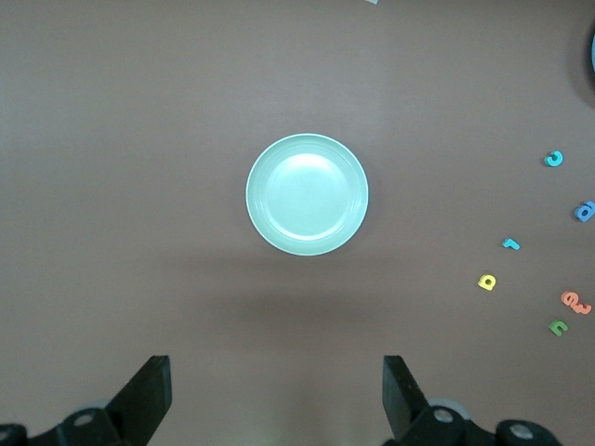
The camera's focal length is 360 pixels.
Would the blue plate at (307, 188) go between two walls 30 centimeters apart? Write 1 for yes and 0 for no. 1
How far does the blue plate at (307, 188) lie from the point of view of this shot (cm)? A rough figure will do. 60
